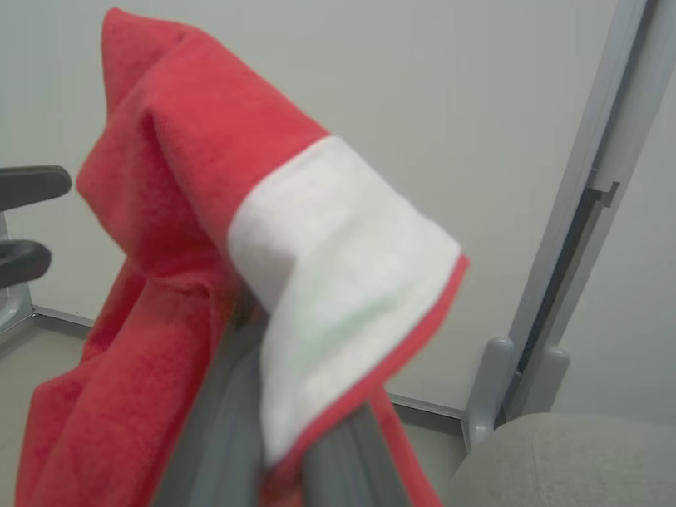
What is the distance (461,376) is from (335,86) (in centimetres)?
51.2

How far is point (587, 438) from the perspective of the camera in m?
0.363

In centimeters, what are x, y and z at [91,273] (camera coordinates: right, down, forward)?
(-49.9, 4.1, 76.5)

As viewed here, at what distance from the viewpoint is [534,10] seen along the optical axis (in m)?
0.500

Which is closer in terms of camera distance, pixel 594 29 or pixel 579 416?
pixel 579 416

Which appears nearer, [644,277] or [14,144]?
[644,277]

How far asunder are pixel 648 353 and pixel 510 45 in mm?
492

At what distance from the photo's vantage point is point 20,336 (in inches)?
32.99

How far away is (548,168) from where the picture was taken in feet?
1.859

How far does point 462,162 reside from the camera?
580 mm

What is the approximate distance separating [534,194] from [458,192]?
97 millimetres

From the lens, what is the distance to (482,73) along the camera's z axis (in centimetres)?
53.4

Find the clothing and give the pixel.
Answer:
(189, 204)

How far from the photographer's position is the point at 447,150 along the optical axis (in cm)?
57.6

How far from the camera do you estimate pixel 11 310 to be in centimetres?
78.8

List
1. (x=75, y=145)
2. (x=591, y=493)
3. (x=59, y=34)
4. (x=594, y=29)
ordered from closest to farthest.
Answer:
(x=591, y=493)
(x=594, y=29)
(x=59, y=34)
(x=75, y=145)

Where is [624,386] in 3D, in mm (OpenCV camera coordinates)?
(442, 206, 677)

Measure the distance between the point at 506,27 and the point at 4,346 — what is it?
1.094 metres
